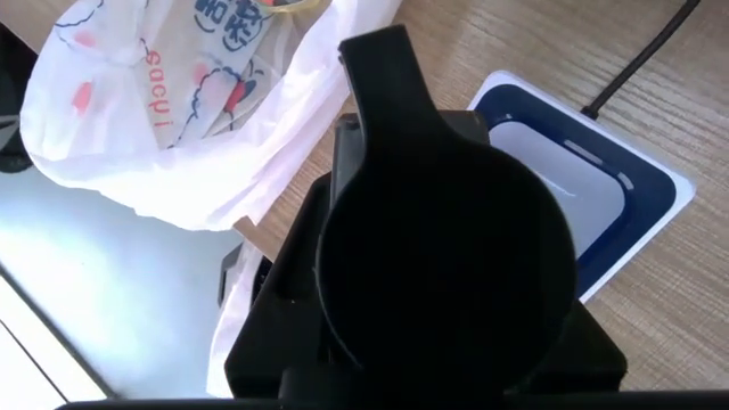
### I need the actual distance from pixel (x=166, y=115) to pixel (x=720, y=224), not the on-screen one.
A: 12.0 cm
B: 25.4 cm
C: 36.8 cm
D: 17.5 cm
C

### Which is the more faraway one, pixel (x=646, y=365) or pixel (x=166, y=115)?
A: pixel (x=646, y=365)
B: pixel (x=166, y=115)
B

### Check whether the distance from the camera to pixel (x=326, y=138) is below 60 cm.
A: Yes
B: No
A

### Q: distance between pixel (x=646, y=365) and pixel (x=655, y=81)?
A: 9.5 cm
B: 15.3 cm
B

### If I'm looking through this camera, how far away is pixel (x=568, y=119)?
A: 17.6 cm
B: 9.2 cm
A

